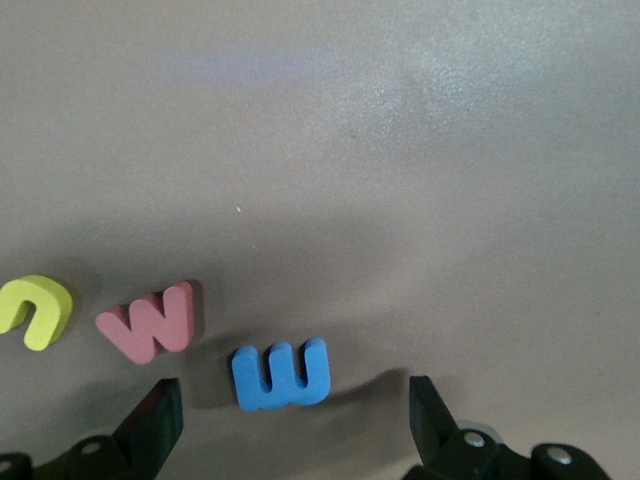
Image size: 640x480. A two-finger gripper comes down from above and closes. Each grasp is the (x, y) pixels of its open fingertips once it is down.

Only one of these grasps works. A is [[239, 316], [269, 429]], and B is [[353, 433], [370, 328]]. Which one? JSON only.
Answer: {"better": "A", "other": "misses"}

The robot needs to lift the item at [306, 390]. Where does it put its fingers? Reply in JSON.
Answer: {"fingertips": [[276, 317], [290, 422]]}

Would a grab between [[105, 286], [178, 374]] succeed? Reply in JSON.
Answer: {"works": true}

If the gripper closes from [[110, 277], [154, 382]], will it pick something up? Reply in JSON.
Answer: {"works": true}

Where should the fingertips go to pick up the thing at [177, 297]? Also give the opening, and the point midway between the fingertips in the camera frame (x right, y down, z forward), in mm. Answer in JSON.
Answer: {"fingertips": [[129, 268], [181, 375]], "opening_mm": 47, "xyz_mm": [-64, 32, 149]}

